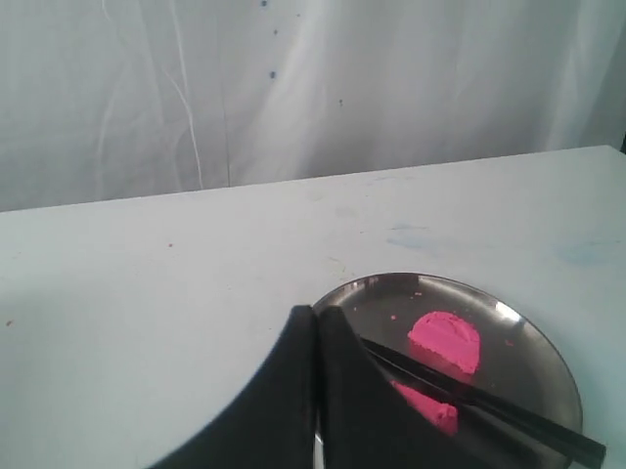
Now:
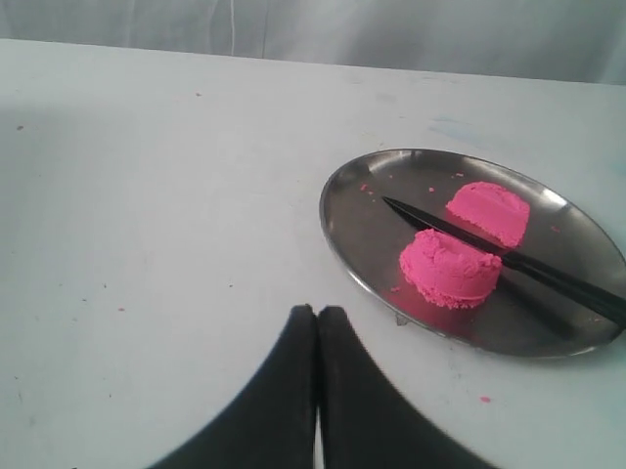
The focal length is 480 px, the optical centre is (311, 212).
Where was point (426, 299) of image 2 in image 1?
hidden
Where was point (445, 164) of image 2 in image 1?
[403, 290]
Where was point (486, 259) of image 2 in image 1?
[443, 410]
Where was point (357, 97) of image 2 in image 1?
[319, 214]
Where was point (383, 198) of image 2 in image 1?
hidden
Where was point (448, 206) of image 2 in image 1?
[409, 335]
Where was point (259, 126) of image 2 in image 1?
[230, 271]
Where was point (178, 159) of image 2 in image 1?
[157, 329]
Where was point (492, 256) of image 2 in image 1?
[448, 406]
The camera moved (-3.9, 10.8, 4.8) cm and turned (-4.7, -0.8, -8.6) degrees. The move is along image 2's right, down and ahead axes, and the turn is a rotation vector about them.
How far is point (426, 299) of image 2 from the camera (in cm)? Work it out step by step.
Same point in image 1: hidden, so can't triangulate
Estimated depth ≈ 35.7 cm
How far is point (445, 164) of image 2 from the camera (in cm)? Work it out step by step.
Same point in image 1: (403, 290)
Lens distortion: small
Without the rotation = (403, 290) rotated by (4.7, 0.8, 8.6) degrees = (399, 264)
Parallax in y = 264 − 164 = 100 px
Pixels from centre = 264 − 212 = 52 px
Depth = (focal length × move down − pixels from centre × move ahead) / parallax = (480 × 10.8 − 52 × 4.8) / 100 = (5184 − 249.6) / 100 = 4934.4 / 100 = 49.3 cm
